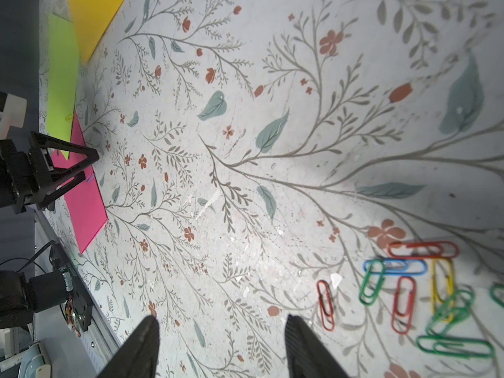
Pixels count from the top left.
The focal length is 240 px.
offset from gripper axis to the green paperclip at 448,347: Right: 4.3 inches; down: 1.0 inches.
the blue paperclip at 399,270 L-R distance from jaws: Right: 3.6 inches.
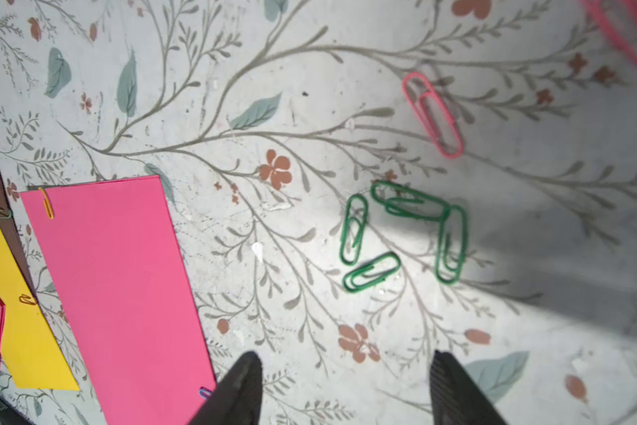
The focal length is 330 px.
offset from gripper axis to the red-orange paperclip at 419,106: Right: 0.8 inches; up: 2.4 inches.
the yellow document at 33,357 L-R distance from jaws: Left: 11.7 inches.
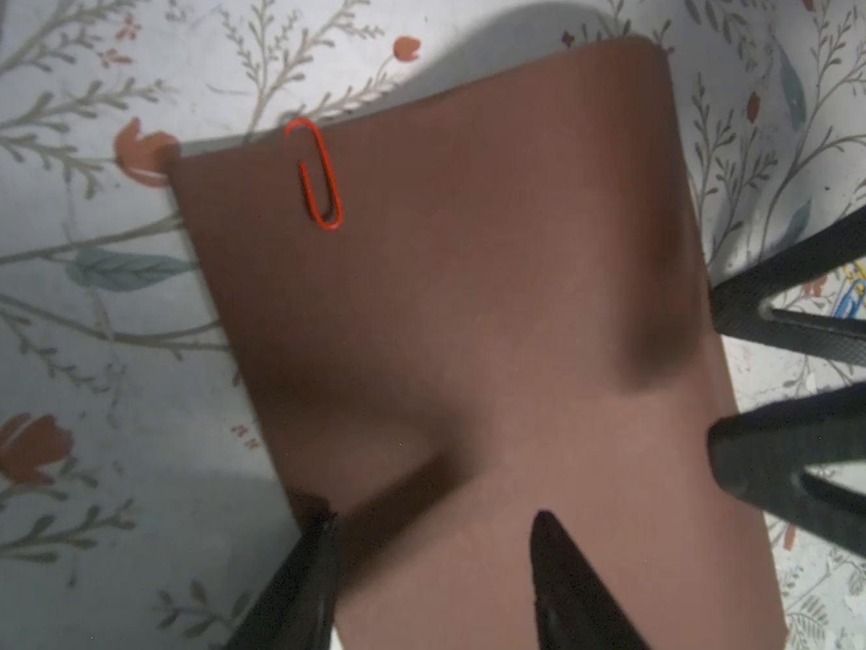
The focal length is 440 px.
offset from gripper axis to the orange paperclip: Left: 1.1 inches; up: 3.0 inches.
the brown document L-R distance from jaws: Right: 0.5 inches.
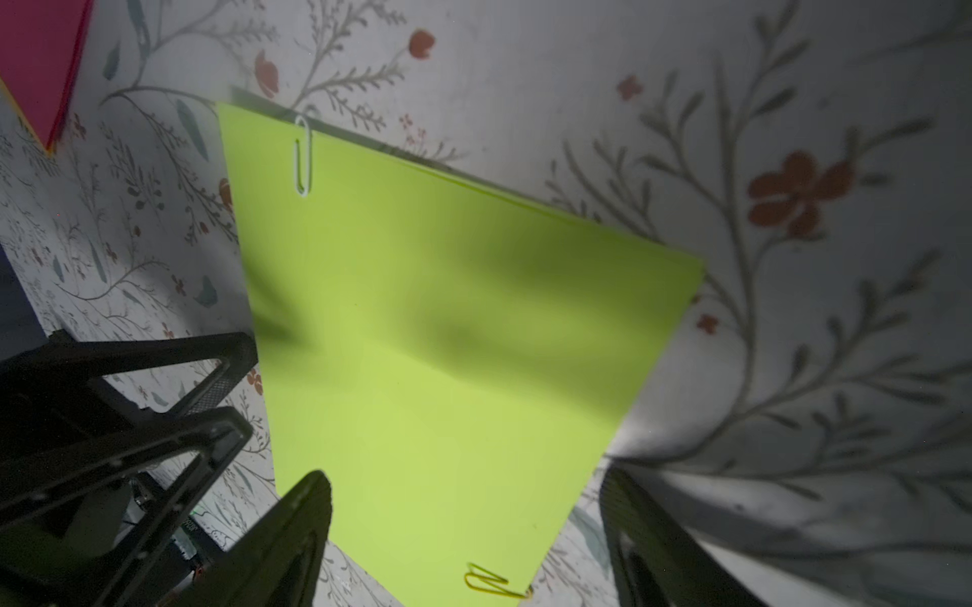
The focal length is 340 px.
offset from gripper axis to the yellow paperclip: Right: 0.3 inches; down: 2.6 inches.
